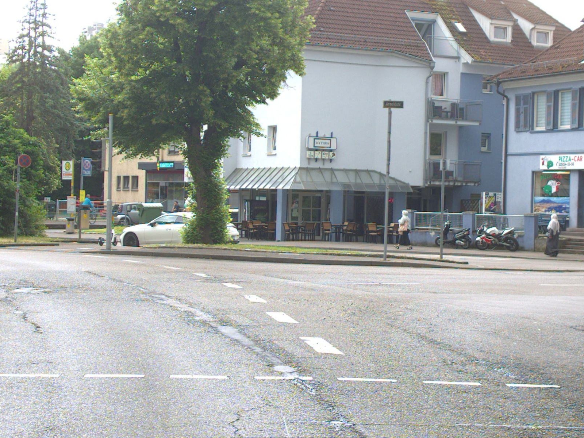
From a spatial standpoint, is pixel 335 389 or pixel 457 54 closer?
pixel 335 389

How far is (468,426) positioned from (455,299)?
1224cm

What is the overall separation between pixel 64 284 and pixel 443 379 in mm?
11538

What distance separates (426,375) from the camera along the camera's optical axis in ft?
36.5

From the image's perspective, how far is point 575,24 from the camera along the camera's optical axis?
65821 millimetres

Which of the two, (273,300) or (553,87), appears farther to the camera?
(553,87)

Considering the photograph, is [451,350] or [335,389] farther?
[451,350]

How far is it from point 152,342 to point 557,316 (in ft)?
24.4

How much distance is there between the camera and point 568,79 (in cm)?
5160

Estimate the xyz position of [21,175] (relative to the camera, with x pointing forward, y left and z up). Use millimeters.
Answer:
(44035, 9537, 1530)

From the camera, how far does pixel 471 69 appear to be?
60516 mm

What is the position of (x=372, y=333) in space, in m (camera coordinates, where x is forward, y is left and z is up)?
(14.58, -0.94, -1.32)

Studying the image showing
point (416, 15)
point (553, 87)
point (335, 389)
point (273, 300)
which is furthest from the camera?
point (416, 15)

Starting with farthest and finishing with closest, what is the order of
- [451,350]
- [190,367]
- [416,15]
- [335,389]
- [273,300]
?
[416,15], [273,300], [451,350], [190,367], [335,389]

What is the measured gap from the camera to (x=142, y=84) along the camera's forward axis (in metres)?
37.1

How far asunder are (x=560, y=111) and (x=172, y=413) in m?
45.3

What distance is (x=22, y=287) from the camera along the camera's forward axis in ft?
66.7

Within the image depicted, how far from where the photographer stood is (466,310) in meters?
18.3

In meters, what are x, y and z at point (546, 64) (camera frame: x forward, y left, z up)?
(53.63, -10.89, 6.60)

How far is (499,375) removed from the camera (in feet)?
37.0

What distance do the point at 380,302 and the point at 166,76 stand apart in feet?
66.5

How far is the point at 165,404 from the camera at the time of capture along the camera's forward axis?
29.9ft

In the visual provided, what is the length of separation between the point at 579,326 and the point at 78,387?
8908mm
